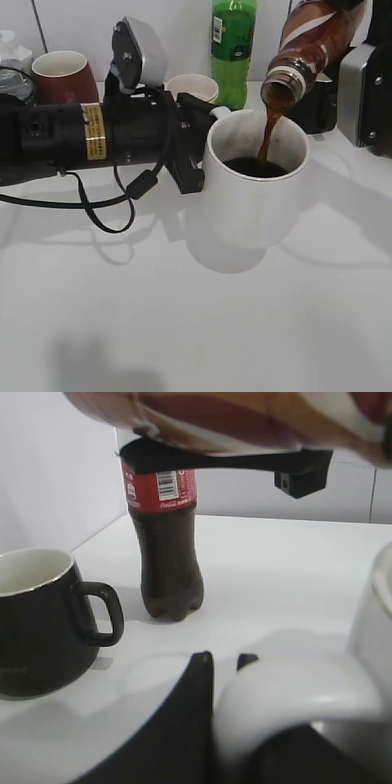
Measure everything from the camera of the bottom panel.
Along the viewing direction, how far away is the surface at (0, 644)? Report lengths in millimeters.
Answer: 292
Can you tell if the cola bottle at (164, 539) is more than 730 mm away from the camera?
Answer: Nope
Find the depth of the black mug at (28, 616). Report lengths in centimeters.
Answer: 28.7
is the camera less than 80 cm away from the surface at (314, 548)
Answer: Yep
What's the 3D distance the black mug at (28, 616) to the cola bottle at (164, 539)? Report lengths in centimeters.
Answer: 12.5
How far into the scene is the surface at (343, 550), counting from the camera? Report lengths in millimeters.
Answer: 502
